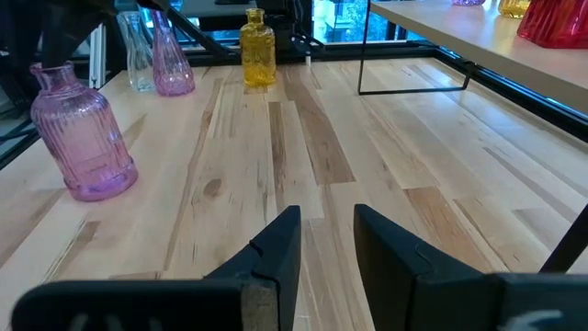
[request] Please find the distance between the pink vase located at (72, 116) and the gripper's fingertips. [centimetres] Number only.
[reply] 26.9
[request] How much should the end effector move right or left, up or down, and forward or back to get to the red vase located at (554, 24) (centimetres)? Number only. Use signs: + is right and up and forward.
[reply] [17.3, 7.6, 14.0]
